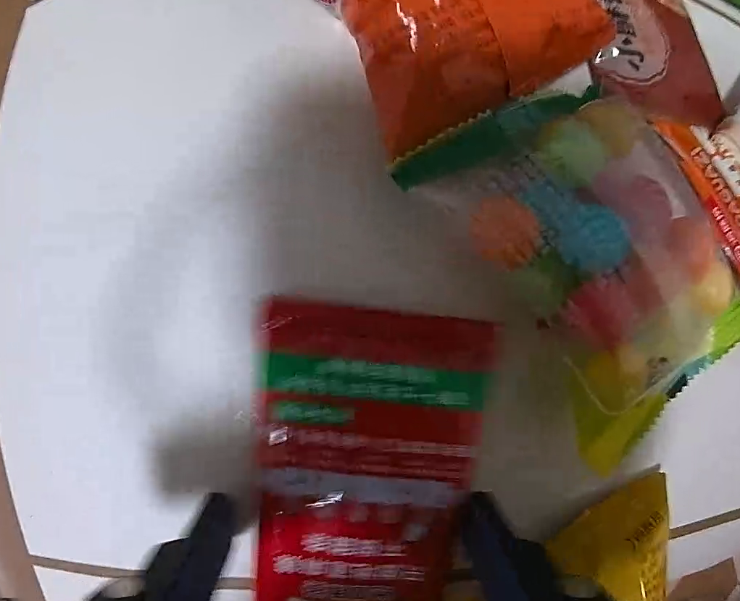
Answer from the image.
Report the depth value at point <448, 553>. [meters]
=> About 0.117 m.
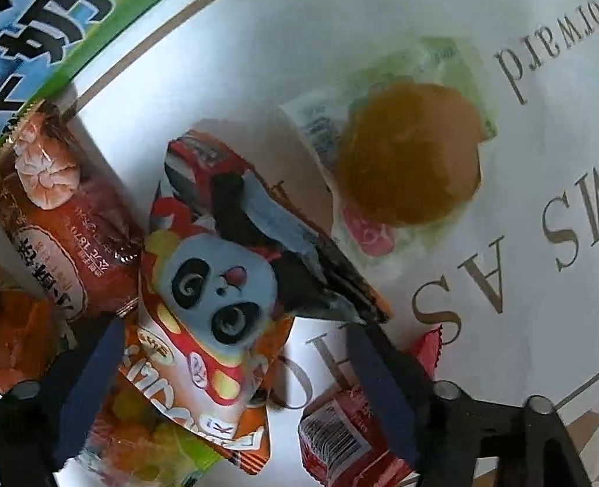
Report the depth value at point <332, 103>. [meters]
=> About 0.100 m.
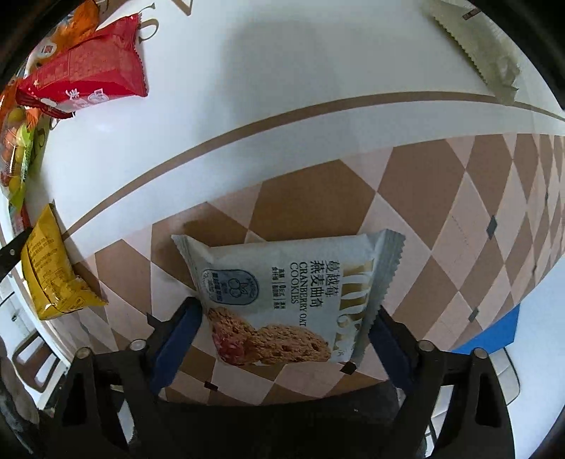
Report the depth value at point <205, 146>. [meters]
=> About 0.089 m.
